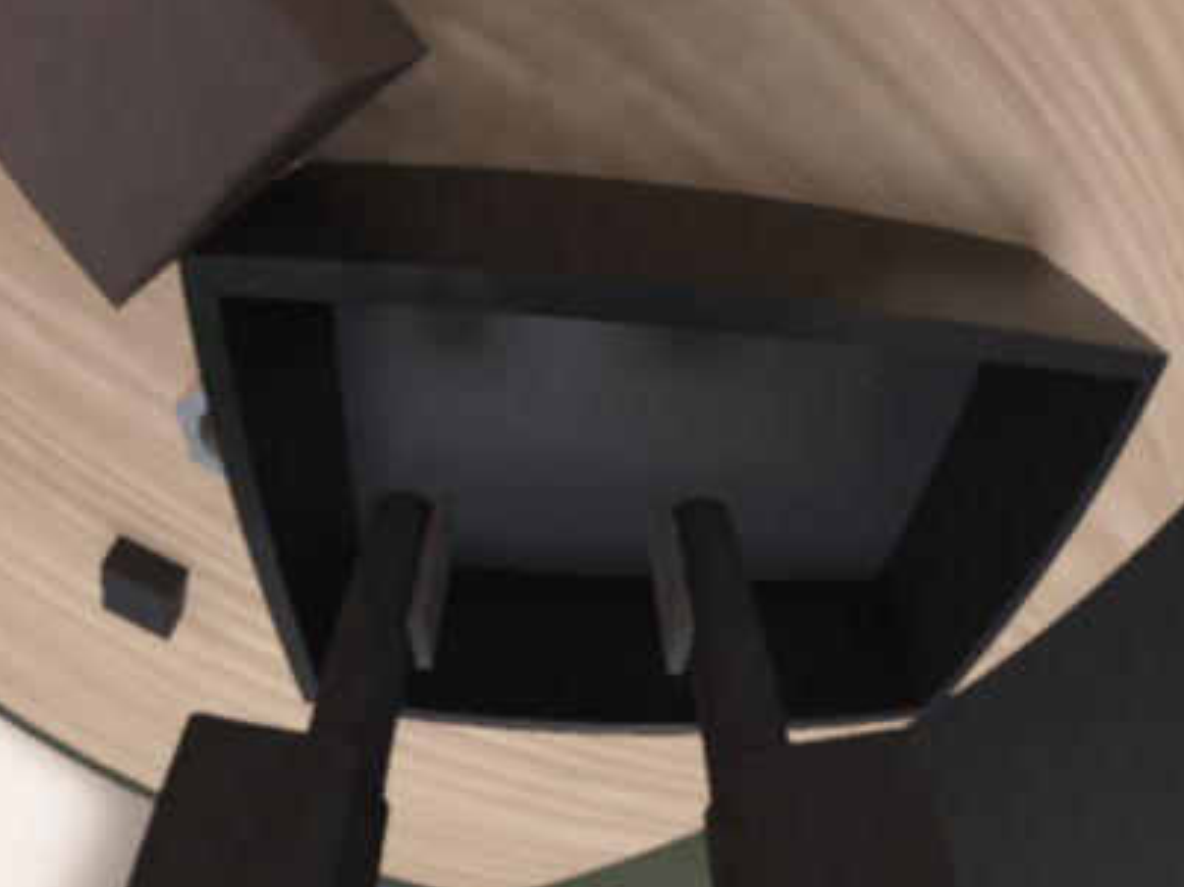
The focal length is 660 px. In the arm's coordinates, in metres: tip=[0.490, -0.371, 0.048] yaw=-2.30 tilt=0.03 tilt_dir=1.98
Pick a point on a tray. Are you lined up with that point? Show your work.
Tray: pixel (608, 419)
Spot straight below the gripper: (556, 400)
Error right in the image ≈ 0.011 m
Error up in the image ≈ -0.005 m
Image right, in the arm's axes = (cos(yaw), sin(yaw)) = (cos(-2.30), sin(-2.30)) = (-0.666, -0.746)
Image up, in the arm's axes = (-sin(yaw), cos(yaw)) = (0.746, -0.666)
Move = error right * image right + error up * image up = 0.011 * (-0.666, -0.746) + (-0.005) * (0.746, -0.666) = (-0.011, -0.005) m
Goal = tip + move = (0.490, -0.371) + (-0.011, -0.005) = (0.479, -0.376) m
Distance to move = sqrt((-0.011)^2 + (-0.005)^2) = 0.012 m
Lined up (within 0.02 m)? 0.012 < 0.02, so yes
